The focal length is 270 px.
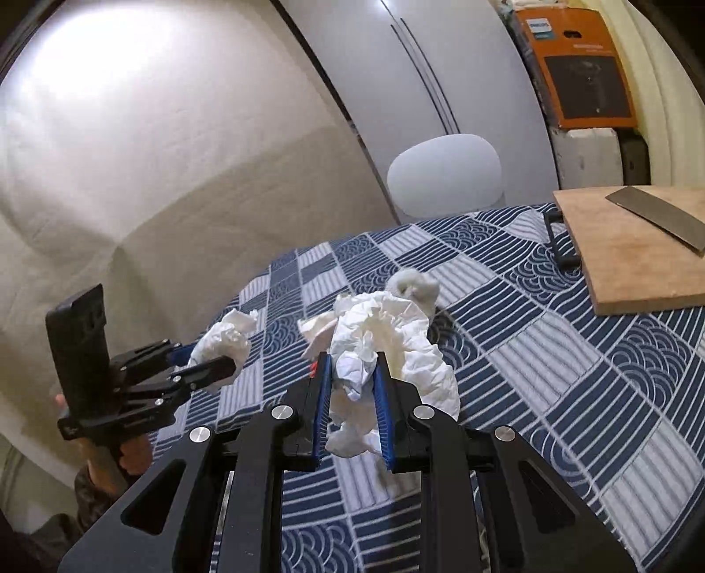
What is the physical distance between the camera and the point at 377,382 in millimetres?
103

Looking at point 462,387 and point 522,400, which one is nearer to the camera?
point 522,400

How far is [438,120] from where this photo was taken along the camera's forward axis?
1115mm

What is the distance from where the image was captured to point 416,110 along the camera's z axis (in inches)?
44.34

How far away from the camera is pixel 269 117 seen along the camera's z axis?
27.31 inches

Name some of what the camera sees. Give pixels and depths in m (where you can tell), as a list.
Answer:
- white tissue [379,348]
- cutting board [639,256]
- grey sock [414,284]: 0.218 m

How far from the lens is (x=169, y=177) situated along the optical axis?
18.08 inches

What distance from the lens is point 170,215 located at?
1.499 feet

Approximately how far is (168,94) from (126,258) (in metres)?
0.478

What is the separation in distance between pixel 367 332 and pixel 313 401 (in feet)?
0.170

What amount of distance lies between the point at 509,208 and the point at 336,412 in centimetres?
39.0

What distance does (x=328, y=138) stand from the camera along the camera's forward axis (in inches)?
35.09

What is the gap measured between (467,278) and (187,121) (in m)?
0.717

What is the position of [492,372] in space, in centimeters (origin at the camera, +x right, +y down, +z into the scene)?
(11.4, 6.1, 18.6)

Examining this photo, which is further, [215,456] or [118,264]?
[118,264]

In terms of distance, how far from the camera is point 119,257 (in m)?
0.374

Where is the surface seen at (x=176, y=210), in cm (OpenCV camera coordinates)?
(-35.5, -17.6, 46.8)

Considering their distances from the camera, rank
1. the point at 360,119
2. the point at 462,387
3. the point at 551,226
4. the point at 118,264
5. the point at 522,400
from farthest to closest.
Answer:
the point at 360,119
the point at 118,264
the point at 551,226
the point at 462,387
the point at 522,400
